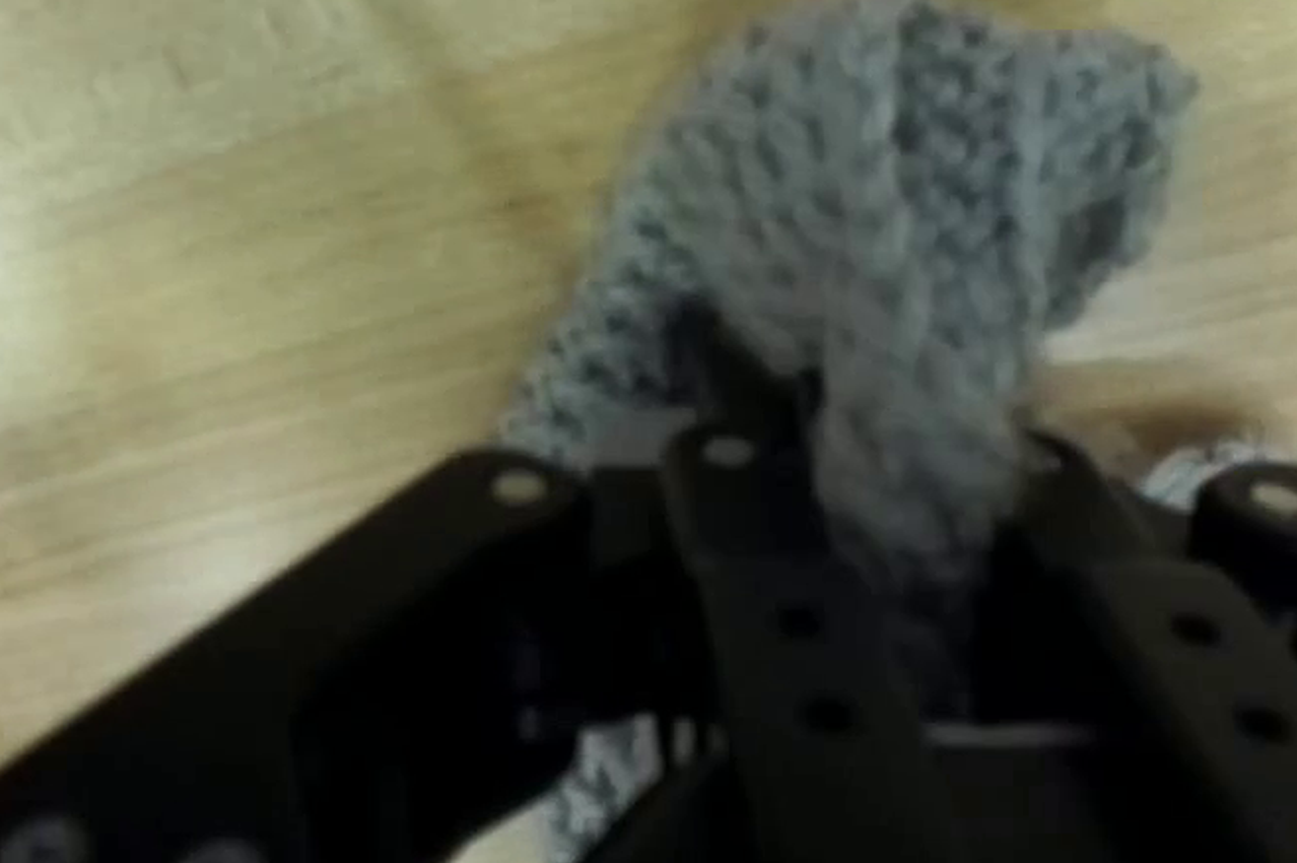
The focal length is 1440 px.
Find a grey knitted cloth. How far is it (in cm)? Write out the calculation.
Pixel: (903, 162)
Edges: (617, 191), (1030, 367)
Size in the image = √((1030 - 617)² + (367 - 191)²) = 449 px
Actual size ≈ 4.5 cm
Distance = focal length × actual size / size in the image = 1440 × 4.5 / 449 = 14.4 cm
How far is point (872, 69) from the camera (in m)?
0.131
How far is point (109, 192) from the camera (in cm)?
16.3
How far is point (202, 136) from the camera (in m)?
0.160
